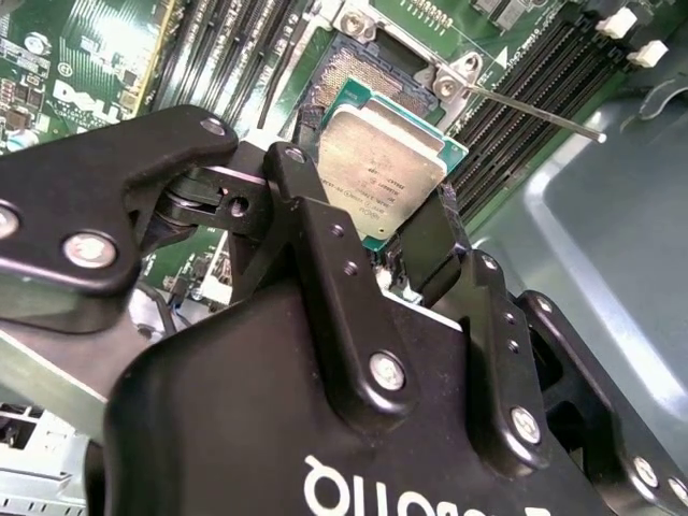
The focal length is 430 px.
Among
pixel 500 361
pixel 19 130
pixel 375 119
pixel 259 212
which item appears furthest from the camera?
pixel 19 130

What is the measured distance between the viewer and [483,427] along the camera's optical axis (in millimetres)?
73

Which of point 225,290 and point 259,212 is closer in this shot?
point 259,212

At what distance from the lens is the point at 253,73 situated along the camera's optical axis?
0.560 feet

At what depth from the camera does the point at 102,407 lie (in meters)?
0.059

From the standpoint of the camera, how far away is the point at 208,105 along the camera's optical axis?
17.8 cm

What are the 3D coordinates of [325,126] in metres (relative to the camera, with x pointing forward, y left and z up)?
(0.135, 0.005, 0.041)

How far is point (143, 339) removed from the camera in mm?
68

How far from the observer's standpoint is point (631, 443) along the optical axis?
91 mm

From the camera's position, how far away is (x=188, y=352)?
0.200 ft

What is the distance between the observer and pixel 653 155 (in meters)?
0.164

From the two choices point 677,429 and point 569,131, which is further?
point 569,131

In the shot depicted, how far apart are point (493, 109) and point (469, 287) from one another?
0.346 feet

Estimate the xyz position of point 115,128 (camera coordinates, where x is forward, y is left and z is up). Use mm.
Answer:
(85, 46, 26)

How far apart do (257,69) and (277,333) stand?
0.437ft

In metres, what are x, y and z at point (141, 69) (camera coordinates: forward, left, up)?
(0.169, 0.080, 0.075)

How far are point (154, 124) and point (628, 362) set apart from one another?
6.25 inches

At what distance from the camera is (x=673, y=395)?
0.415 feet

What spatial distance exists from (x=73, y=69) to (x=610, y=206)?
8.78 inches

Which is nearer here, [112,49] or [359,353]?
[359,353]

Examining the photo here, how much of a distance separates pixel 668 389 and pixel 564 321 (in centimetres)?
4.2

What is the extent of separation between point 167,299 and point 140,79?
4.85 inches

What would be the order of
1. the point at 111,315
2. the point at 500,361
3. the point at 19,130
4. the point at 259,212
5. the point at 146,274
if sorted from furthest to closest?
the point at 146,274 → the point at 19,130 → the point at 259,212 → the point at 500,361 → the point at 111,315
